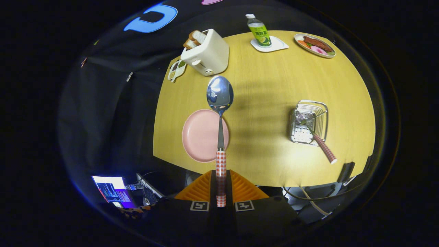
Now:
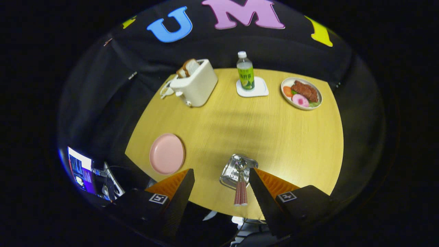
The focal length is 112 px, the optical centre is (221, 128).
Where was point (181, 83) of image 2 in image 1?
[196, 51]
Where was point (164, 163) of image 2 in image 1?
[203, 147]
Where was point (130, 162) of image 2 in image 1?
[161, 161]
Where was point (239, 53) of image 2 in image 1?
[247, 15]
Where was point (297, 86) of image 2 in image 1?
[309, 40]
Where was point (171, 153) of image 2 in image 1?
[210, 130]
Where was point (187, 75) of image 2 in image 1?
[197, 44]
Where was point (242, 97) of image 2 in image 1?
[265, 53]
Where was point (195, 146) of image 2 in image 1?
[236, 112]
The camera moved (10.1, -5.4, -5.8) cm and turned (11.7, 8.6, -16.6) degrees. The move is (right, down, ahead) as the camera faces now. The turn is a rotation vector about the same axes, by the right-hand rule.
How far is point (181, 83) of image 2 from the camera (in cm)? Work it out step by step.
In image 1: (196, 51)
Lens distortion: too large to triangulate
Depth ≈ 37.2 cm
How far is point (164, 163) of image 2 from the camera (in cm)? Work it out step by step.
In image 1: (203, 147)
Lens distortion: too large to triangulate
Depth ≈ 41.9 cm
